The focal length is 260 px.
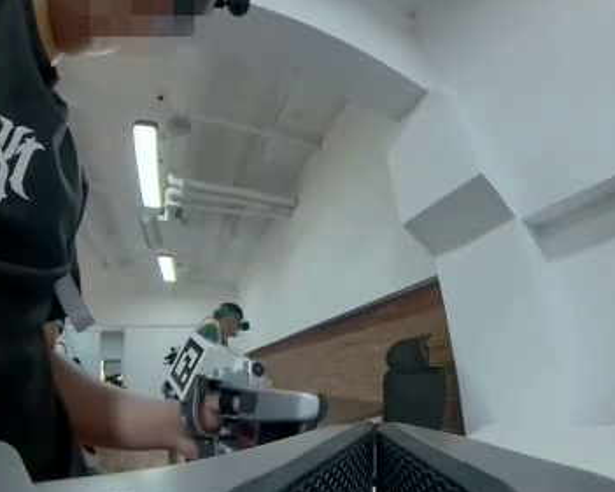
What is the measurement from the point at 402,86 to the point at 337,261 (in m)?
1.25

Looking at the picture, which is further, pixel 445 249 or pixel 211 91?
pixel 211 91

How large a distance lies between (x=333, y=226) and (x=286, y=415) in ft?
6.39

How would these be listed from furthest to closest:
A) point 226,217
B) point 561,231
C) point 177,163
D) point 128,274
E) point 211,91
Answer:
point 128,274 → point 226,217 → point 177,163 → point 211,91 → point 561,231

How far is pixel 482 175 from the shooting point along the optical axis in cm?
72.7

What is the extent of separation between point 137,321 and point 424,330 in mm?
5330

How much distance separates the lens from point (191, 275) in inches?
202.14

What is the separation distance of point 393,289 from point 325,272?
835 mm

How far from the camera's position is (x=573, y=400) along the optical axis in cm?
49.2

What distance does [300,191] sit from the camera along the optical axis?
2886 mm

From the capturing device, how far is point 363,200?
1764mm

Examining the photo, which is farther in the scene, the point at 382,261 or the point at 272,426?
the point at 382,261

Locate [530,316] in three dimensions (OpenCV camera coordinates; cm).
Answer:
(68.7, 20.0, 62.0)

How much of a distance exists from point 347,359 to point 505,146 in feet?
5.80

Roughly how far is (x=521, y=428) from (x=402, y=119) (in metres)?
1.35

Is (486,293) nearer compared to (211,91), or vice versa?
(486,293)

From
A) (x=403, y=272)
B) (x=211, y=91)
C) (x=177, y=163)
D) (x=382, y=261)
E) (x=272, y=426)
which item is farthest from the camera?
(x=177, y=163)

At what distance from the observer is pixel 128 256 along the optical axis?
4.59m

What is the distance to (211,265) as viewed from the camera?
4.91m

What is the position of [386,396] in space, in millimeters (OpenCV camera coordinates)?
(370, 750, 1142)

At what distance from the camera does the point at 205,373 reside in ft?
0.82

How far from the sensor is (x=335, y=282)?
6.439 feet

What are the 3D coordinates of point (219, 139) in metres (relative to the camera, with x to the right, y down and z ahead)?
(-0.892, -1.070, 2.684)
